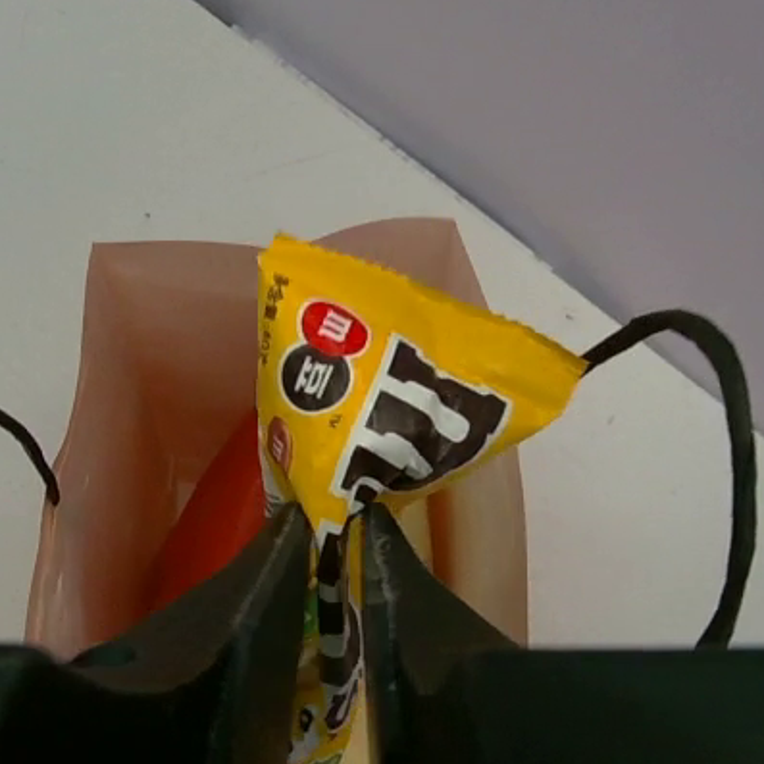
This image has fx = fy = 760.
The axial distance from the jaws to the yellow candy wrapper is 1cm.
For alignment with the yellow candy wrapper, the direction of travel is right.
